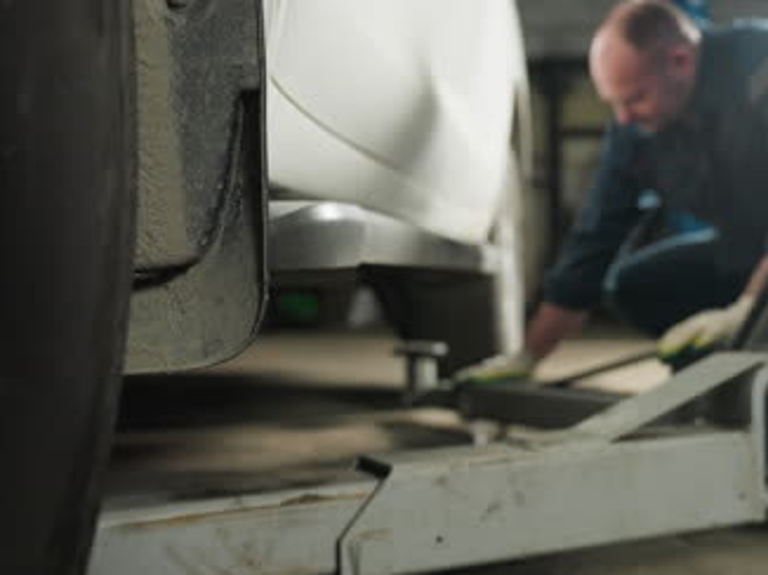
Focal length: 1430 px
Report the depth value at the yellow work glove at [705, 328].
Somewhere near 236 cm.
